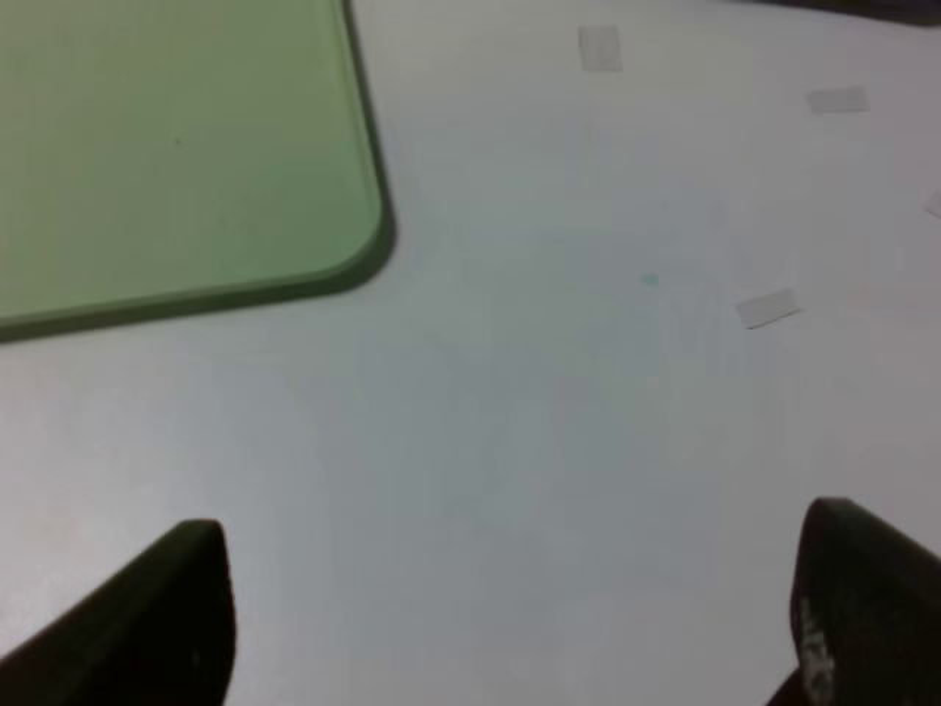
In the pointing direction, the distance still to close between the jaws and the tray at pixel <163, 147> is 243 mm.
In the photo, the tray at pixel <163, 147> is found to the left of the gripper.
